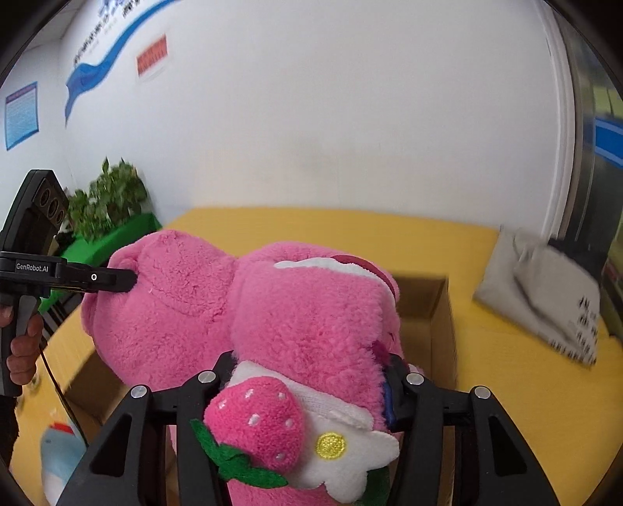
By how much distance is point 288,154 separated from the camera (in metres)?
0.646

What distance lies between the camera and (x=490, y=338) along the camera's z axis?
28.0 centimetres

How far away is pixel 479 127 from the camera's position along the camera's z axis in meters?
0.406

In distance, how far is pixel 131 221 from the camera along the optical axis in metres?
0.956

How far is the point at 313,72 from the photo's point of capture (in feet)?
1.560

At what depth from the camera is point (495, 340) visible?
274mm

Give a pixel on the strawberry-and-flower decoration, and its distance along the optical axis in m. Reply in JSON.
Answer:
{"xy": [288, 432], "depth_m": 0.050}

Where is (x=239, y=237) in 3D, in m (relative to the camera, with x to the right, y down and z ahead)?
(-0.191, -0.083, 0.627)

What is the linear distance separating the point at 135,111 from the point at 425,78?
1.145m

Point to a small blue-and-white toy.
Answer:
[58, 455]

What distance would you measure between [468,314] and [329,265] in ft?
1.107

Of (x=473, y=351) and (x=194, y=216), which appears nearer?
(x=473, y=351)

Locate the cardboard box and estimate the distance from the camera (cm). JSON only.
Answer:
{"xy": [428, 311], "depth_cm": 31.5}

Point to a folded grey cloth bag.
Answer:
(545, 296)

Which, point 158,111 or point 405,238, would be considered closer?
point 405,238

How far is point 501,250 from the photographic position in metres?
0.392

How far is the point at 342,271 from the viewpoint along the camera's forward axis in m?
0.110

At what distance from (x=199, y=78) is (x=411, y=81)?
0.663m

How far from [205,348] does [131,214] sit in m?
1.249

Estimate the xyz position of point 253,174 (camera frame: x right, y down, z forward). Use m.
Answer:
(-0.184, -0.303, 0.725)

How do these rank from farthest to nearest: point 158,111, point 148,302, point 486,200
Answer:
point 158,111 > point 486,200 > point 148,302
